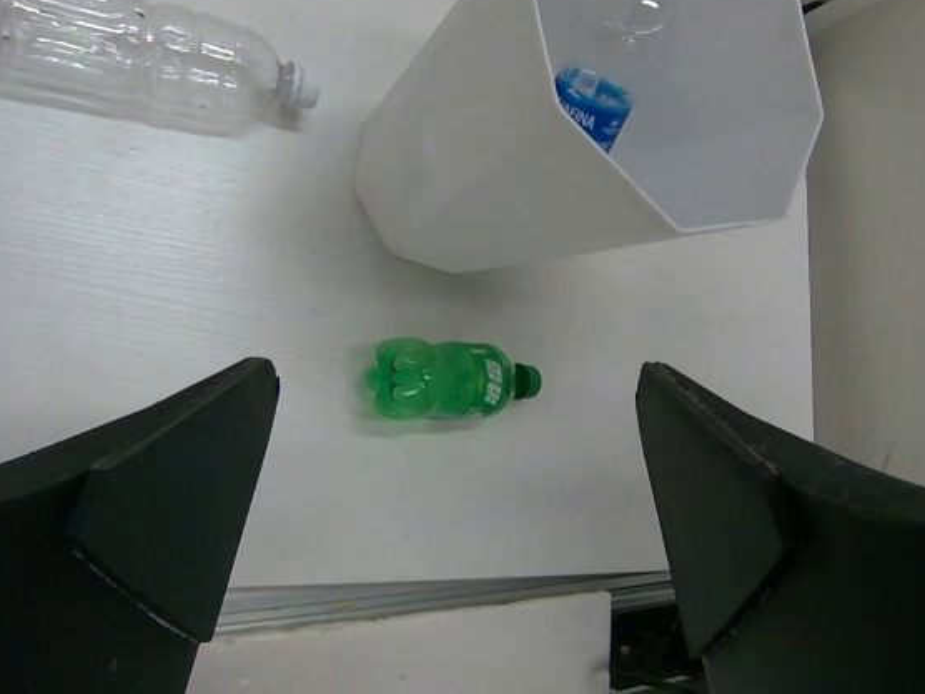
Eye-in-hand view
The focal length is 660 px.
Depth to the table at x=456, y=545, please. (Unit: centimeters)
Approx. 54.6 centimeters
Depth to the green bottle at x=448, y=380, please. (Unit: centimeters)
Approx. 49.3 centimeters
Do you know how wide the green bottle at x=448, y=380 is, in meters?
Approx. 0.059 meters
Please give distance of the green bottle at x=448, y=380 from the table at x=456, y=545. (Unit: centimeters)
Approx. 15.4 centimeters
